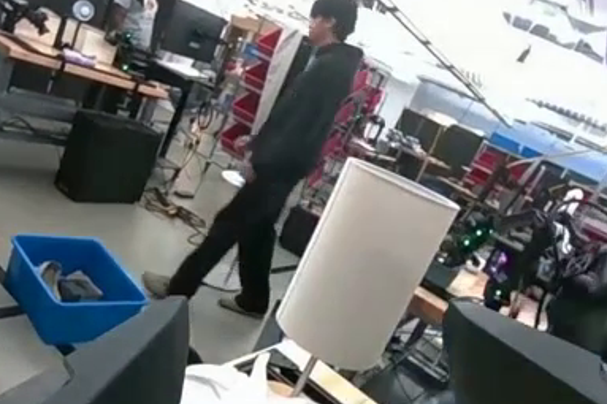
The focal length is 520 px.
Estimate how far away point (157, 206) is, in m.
4.054
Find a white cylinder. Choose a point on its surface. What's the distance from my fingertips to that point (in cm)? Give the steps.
Where the fingertips would meet: at (322, 324), depth ≈ 11.0 cm
White cylinder: at (385, 221), depth ≈ 60.7 cm
Forward = object depth − fingertip depth = 60.7 − 11.0 = 49.7 cm
Right of the fingertips ≈ 12.2 cm
Down from the fingertips ≈ -3.5 cm
Distance = √(forward² + right² + down²) = √(49.7² + 12.2² + (-3.5)²) = 51.3 cm
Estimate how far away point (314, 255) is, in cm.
66.4
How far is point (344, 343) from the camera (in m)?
0.651
